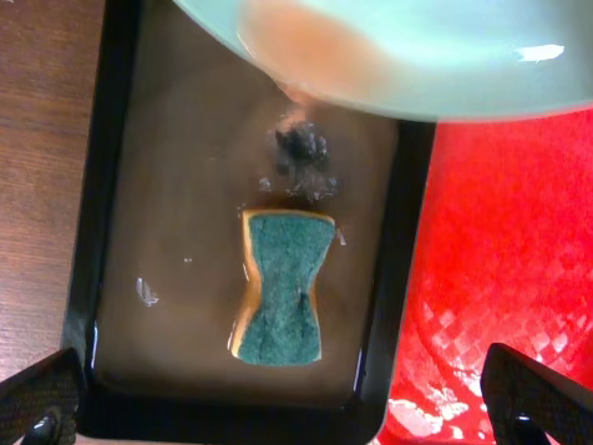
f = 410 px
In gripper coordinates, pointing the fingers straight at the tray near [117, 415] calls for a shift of 3.9 inches left and 5.1 inches down.
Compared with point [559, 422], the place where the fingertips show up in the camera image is higher.
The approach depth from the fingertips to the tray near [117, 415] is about 3.5 inches.
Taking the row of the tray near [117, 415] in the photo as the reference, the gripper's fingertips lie above it.
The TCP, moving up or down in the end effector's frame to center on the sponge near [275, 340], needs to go 4.0 inches down.
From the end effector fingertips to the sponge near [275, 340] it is 6.2 inches.
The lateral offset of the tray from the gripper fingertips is 3.9 inches left.
